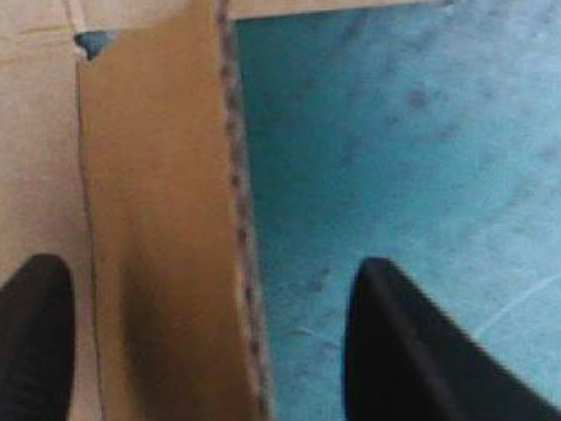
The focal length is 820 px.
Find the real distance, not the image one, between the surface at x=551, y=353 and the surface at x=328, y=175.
about 5.1 cm
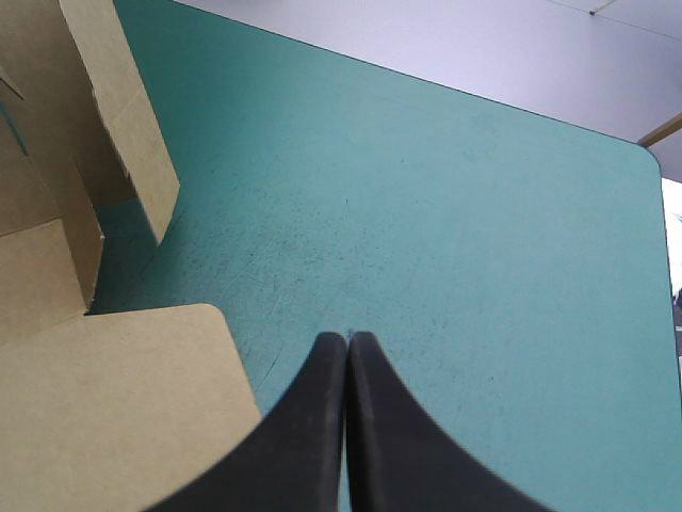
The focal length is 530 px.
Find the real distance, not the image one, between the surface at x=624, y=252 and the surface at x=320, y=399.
about 57.4 cm
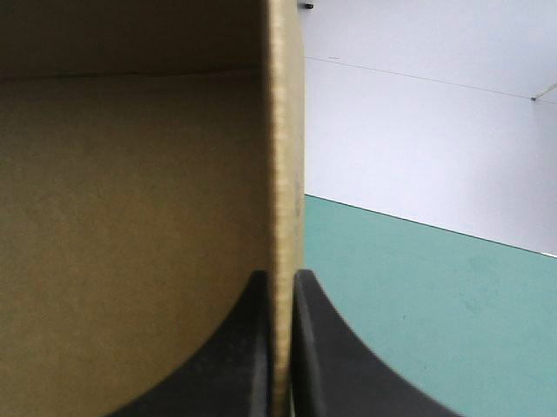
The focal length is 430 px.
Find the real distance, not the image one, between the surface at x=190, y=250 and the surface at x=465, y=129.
about 64.3 cm
